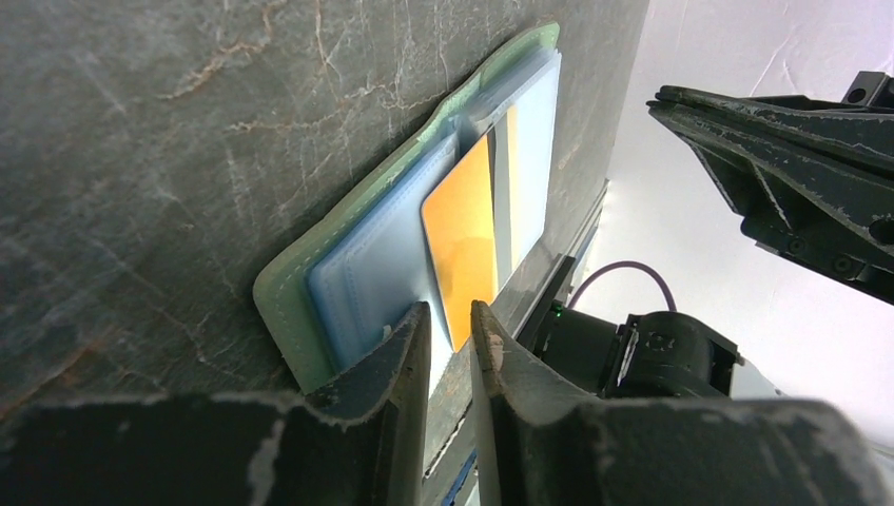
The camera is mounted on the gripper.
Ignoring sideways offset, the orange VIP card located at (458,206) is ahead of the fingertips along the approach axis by 0.024 m.
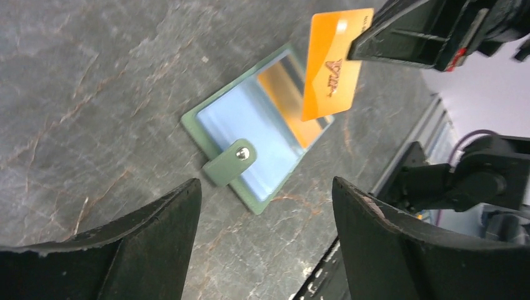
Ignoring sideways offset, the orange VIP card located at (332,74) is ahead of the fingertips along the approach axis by 0.102 m.
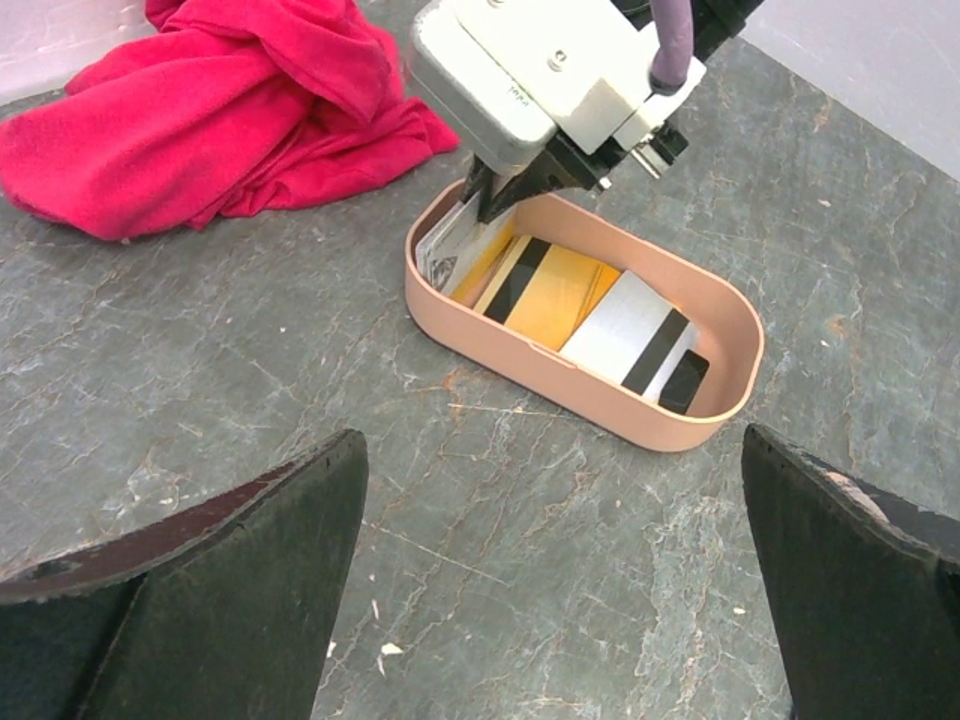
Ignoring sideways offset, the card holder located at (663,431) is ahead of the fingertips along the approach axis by 0.092 m.
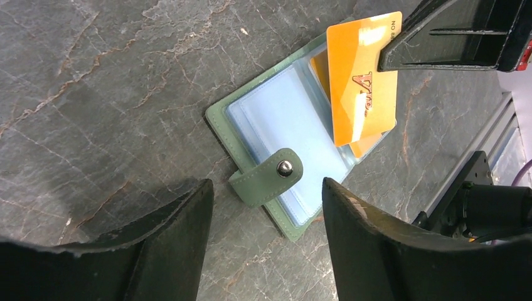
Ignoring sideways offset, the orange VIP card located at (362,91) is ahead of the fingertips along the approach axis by 0.073 m.
